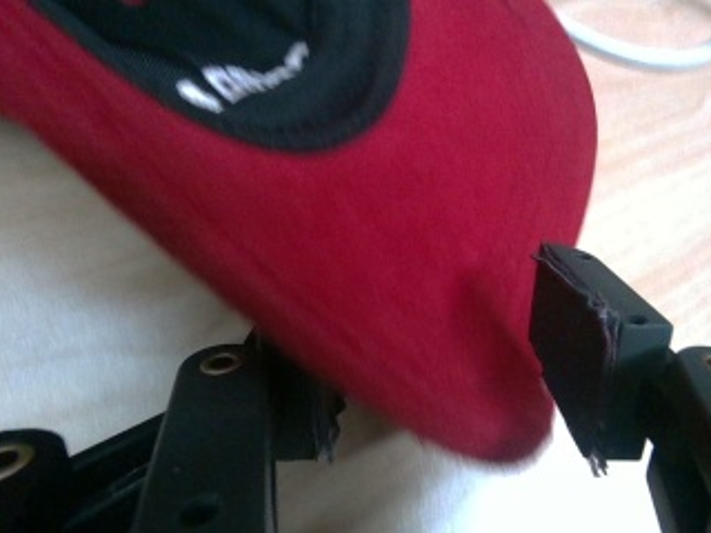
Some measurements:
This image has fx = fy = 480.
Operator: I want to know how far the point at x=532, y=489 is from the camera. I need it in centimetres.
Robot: Approximately 12.3 cm.
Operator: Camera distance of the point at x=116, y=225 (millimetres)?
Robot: Approximately 134 mm.
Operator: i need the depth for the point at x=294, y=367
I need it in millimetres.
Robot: Approximately 79 mm.
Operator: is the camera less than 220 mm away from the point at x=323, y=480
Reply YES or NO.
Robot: YES.
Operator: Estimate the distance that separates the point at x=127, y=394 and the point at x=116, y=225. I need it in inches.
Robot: Approximately 1.8 in.
